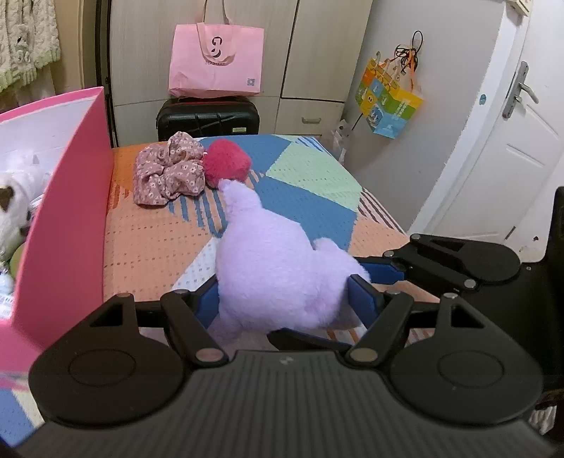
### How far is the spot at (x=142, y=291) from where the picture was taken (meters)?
approximately 0.180m

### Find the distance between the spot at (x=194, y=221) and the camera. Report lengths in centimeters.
approximately 24.6cm

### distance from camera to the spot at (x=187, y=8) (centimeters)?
approximately 64.4cm

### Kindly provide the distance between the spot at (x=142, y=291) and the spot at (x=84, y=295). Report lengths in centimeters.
approximately 5.5cm

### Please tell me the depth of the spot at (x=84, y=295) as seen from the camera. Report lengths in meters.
approximately 0.127m

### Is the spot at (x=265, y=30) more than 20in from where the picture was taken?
yes

